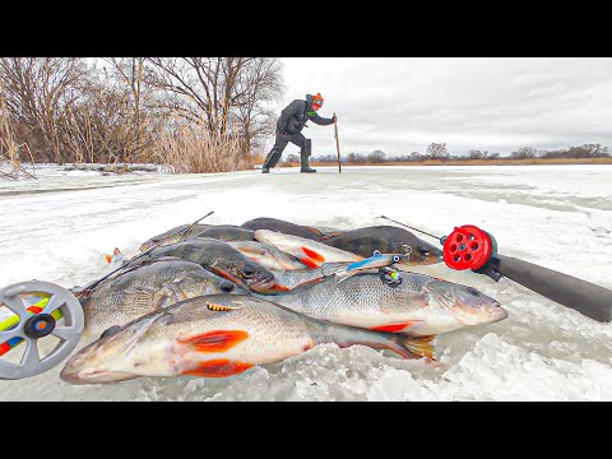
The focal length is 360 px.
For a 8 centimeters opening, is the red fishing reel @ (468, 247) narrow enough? yep
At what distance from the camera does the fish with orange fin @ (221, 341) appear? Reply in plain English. Roughly 28.1 centimeters.
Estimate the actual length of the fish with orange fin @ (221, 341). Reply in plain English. 28.5 centimeters end to end.
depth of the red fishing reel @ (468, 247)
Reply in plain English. Its depth is about 42.8 centimeters.
